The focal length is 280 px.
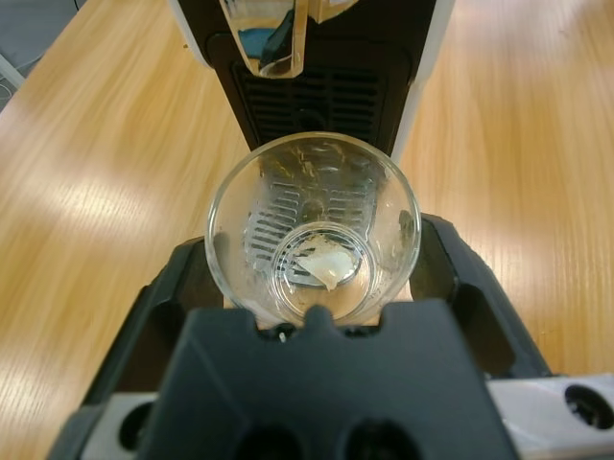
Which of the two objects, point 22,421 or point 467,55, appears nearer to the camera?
point 22,421

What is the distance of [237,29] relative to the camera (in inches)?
3.14

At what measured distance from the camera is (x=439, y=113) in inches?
9.87

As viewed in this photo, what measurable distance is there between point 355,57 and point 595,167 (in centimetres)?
23.5

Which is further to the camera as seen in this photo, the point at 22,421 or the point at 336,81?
the point at 22,421

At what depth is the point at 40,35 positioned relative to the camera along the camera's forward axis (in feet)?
5.105

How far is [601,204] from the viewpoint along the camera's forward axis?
0.689 feet

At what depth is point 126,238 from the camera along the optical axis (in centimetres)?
22.8

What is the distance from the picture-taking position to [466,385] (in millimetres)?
45

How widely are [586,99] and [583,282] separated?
176mm

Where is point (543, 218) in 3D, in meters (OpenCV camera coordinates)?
(0.170, -0.022, 0.209)

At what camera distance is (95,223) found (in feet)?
0.771

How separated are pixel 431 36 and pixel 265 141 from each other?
0.100 meters

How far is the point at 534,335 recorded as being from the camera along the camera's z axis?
182 millimetres

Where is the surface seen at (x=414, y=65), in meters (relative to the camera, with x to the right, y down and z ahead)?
(0.040, -0.072, 0.112)

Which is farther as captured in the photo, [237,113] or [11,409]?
[11,409]

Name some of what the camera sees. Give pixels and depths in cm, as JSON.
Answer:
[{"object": "coffee machine", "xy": [317, 67], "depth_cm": 12.0}, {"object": "spout", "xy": [278, 38], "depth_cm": 8.0}]
